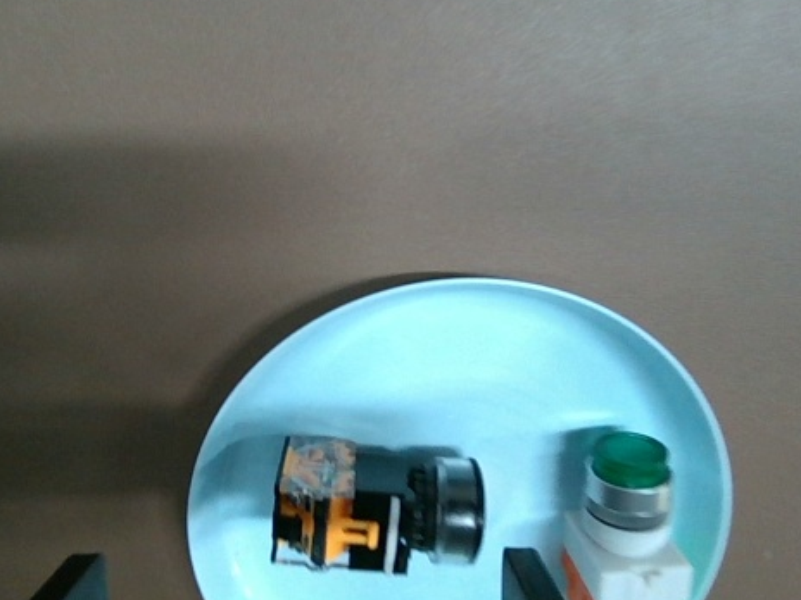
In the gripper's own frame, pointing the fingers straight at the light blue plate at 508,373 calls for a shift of 0.063 m right and 0.036 m up.
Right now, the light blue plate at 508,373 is 0.098 m from the gripper tips.
